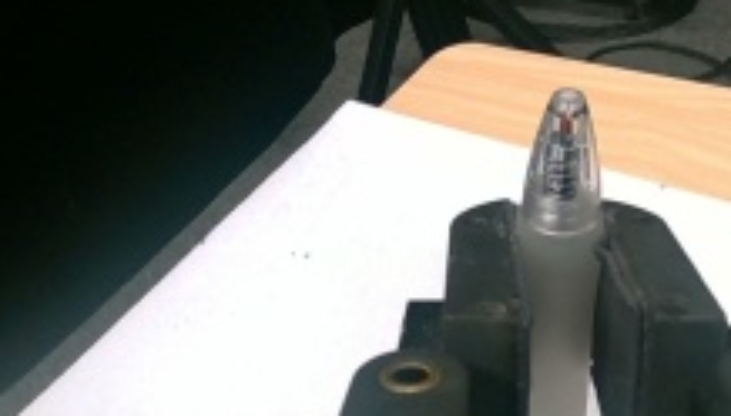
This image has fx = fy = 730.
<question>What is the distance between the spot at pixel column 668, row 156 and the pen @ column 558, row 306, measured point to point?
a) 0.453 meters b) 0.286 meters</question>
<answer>b)</answer>
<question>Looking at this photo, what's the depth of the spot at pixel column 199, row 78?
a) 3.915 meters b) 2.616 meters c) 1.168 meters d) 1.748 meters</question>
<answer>c)</answer>
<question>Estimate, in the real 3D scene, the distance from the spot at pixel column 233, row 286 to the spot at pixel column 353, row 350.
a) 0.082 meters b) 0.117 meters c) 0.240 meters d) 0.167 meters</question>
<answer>a)</answer>
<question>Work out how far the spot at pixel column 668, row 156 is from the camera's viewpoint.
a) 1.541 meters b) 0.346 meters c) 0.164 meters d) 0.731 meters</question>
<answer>b)</answer>
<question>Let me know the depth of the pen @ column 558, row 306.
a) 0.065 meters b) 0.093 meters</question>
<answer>b)</answer>
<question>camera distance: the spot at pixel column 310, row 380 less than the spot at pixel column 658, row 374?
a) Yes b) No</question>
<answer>b)</answer>
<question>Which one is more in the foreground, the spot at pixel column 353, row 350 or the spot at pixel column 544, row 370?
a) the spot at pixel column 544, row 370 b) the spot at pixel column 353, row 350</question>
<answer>a)</answer>
